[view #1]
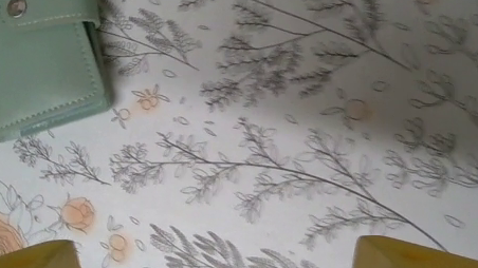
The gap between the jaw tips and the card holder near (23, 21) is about 15 cm.
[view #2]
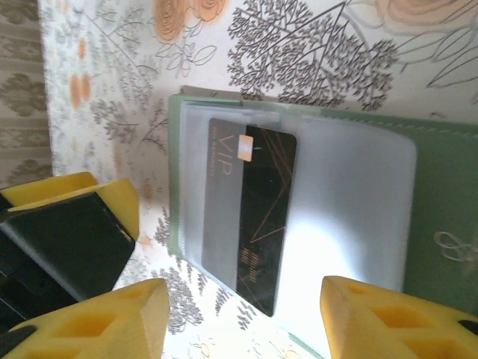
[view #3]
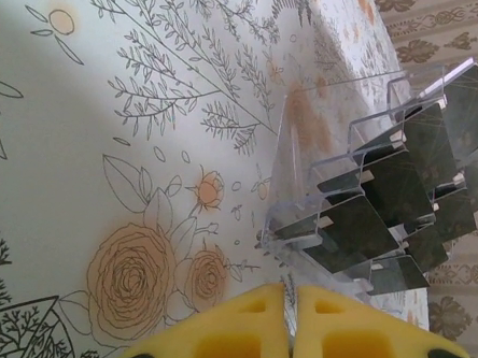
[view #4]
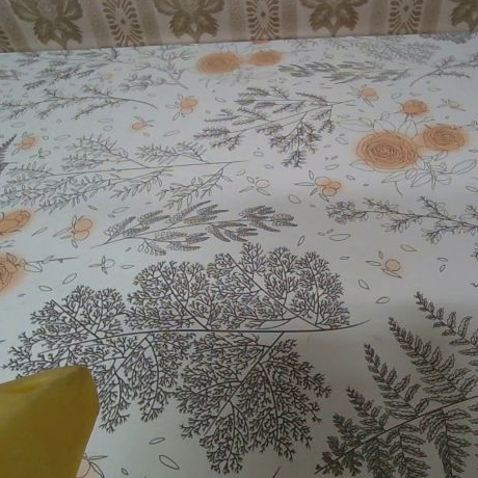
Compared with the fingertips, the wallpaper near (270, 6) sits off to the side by 2 cm left.
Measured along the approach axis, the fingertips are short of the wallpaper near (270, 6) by 38 cm.
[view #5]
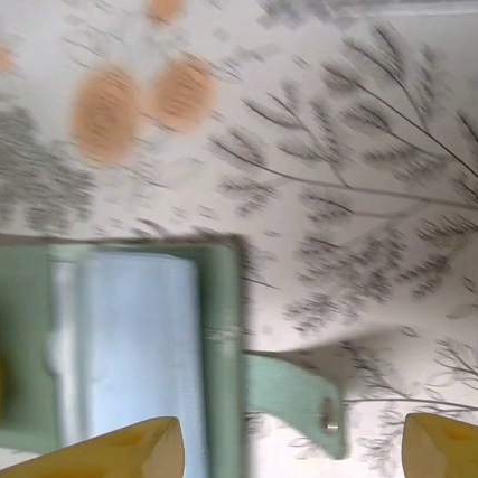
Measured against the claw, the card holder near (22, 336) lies left.
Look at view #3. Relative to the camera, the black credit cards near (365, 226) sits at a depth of 25 cm.
